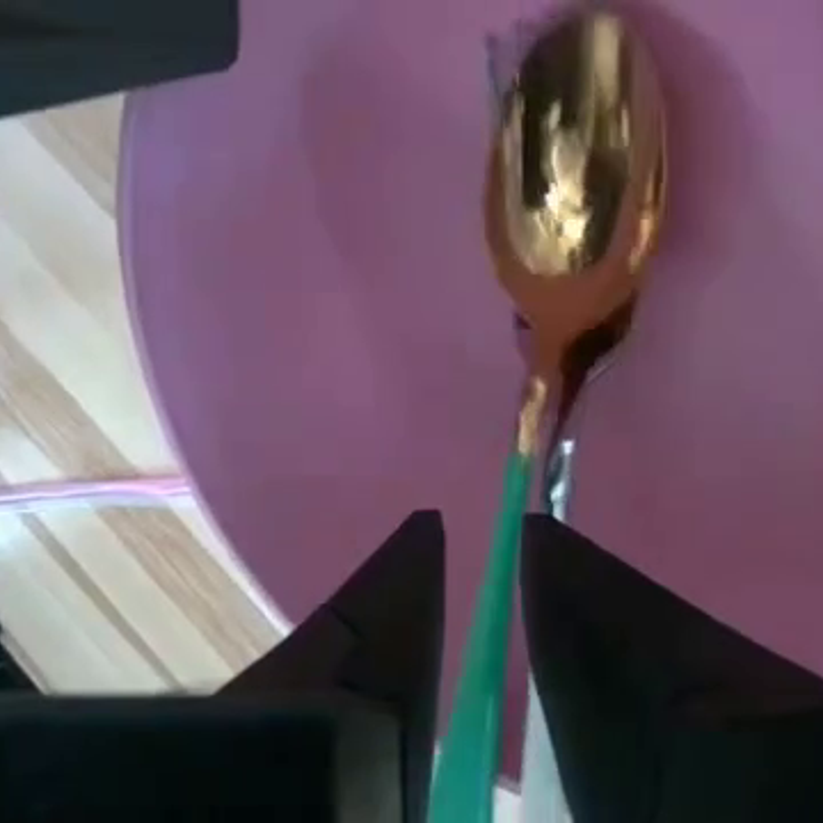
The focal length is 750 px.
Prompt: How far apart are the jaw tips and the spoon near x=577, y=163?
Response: 64 mm

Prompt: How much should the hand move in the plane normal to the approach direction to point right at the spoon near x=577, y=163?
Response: 17 mm right and 51 mm up

